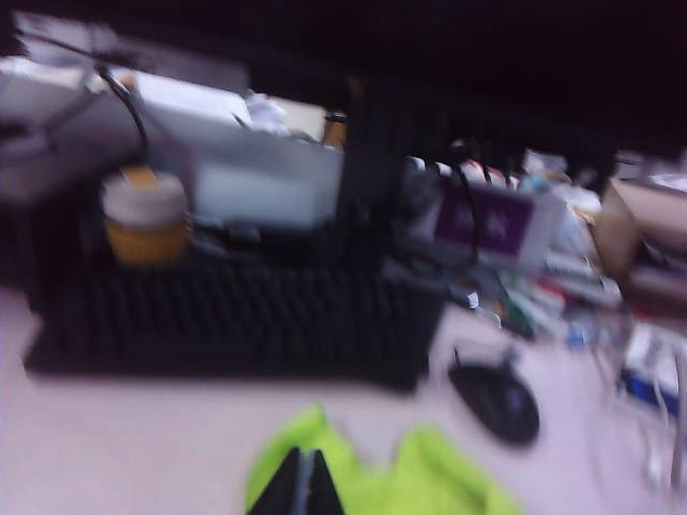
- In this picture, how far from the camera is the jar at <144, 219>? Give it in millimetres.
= 520
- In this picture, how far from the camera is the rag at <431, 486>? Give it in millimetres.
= 358
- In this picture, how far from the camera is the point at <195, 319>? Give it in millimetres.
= 476
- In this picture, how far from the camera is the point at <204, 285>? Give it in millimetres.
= 518
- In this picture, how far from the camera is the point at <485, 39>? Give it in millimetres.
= 393
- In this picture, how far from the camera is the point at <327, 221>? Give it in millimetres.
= 627
